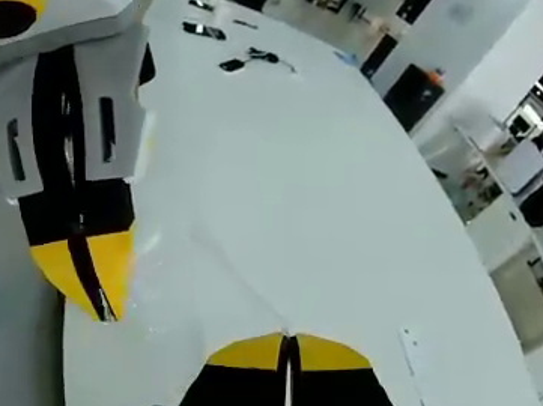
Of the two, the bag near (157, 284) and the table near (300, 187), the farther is the table.
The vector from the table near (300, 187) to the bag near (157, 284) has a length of 0.397 meters.
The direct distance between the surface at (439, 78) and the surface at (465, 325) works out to 2.472 meters.
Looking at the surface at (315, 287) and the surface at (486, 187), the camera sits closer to the surface at (315, 287).
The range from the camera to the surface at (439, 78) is 2.407 meters.
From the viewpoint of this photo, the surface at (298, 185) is 0.700 meters away.
